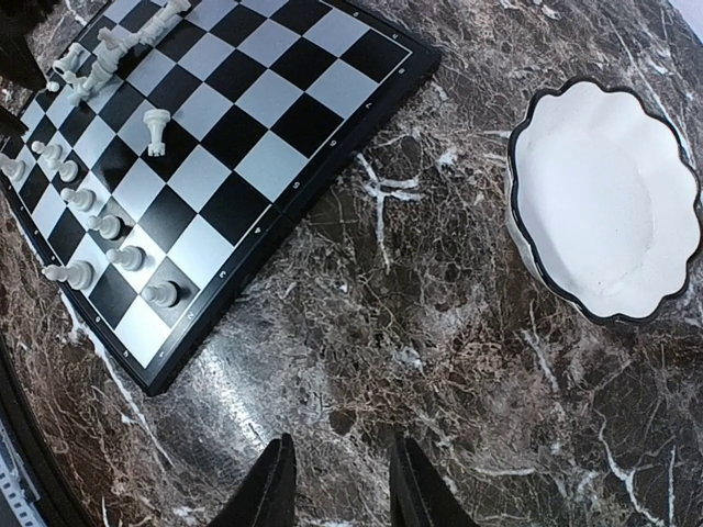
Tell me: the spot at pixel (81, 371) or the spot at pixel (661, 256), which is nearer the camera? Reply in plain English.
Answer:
The spot at pixel (661, 256) is the nearer one.
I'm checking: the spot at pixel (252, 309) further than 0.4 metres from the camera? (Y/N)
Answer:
N
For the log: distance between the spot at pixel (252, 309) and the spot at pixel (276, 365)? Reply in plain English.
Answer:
My estimate is 0.036 metres.
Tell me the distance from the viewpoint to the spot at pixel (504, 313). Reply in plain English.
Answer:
Looks like 0.206 metres.
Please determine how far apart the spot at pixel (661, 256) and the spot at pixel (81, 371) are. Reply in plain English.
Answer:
Straight line: 0.407 metres.
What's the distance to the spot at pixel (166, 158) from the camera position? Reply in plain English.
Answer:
Estimated at 0.214 metres.
